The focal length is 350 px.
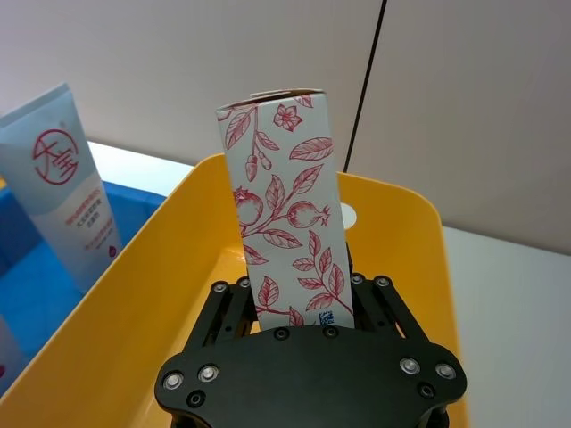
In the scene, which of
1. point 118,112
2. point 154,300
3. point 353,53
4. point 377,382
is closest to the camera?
point 377,382

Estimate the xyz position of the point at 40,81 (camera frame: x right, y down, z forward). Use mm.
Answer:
(-339, -180, 477)

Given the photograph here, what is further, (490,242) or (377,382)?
(490,242)

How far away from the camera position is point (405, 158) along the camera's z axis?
15.95 inches

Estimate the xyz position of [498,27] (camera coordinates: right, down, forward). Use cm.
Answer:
(18.3, -16.1, 30.1)

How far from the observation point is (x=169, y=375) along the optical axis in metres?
0.106

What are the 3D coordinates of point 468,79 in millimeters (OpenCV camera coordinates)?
(174, -127, 333)

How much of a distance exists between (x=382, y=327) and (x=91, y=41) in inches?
18.34

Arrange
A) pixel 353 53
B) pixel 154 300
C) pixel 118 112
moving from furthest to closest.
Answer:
1. pixel 118 112
2. pixel 353 53
3. pixel 154 300

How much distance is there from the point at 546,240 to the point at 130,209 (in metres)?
0.472

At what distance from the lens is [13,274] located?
0.336 meters

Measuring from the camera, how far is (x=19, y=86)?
1.611 feet

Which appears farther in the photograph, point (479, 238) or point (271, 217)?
point (479, 238)

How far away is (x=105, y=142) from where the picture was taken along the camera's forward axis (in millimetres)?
532

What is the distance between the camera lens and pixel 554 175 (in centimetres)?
36.4

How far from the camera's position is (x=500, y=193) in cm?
39.7

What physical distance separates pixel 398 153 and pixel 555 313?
0.228 m

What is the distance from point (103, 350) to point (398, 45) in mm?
349

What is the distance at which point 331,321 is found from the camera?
13.9cm

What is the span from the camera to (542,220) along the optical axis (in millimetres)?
404

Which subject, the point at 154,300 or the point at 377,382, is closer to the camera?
the point at 377,382

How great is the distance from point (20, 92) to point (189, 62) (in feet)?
0.939

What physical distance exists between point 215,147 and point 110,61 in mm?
163
